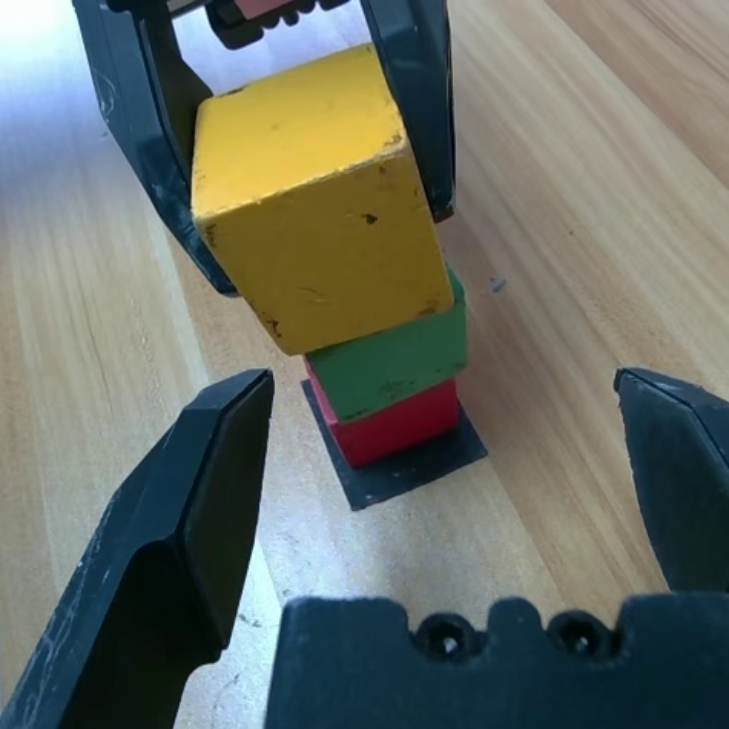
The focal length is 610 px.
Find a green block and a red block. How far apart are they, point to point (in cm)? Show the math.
Green block: pixel (370, 372), depth ≈ 15.9 cm
Red block: pixel (425, 415), depth ≈ 19.9 cm
Offset across the image ≈ 2.3 cm
Depth offset = 19.9 − 15.9 = 4.0 cm
Straight-line distance = √(offset across the image² + depth offset²) = √(2.3² + 4.0²) = 4.6 cm
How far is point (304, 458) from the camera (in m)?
0.218
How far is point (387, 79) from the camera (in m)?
0.110
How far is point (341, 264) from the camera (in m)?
0.118
